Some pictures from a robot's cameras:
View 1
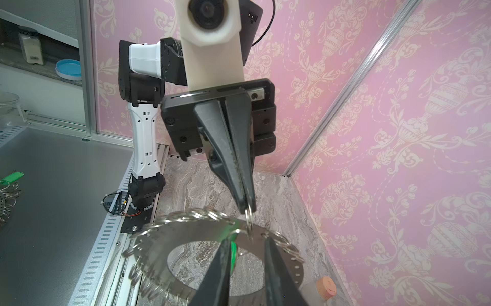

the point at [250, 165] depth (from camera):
11 centimeters
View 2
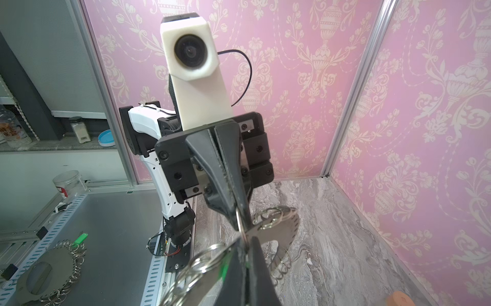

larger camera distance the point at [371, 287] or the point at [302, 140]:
the point at [302, 140]
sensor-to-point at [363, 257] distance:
62 centimeters
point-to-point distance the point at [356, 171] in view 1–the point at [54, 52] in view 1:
129 centimeters
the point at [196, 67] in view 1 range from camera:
14 centimeters
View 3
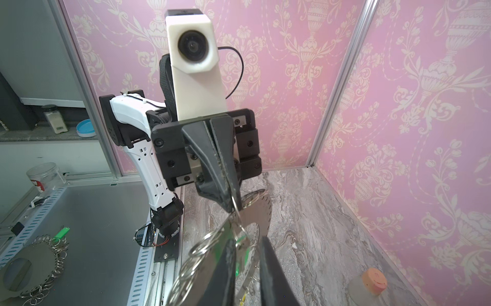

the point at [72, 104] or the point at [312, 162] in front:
the point at [72, 104]
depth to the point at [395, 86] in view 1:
68 centimeters
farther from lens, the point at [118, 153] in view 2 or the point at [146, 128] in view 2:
the point at [118, 153] in view 2
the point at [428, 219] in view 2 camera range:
55 centimeters
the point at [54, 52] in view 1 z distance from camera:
65 centimeters
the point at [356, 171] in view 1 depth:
75 centimeters
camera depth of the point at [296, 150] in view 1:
104 centimeters
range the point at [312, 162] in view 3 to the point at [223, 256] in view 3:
105 centimeters
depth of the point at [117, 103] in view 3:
38 centimeters
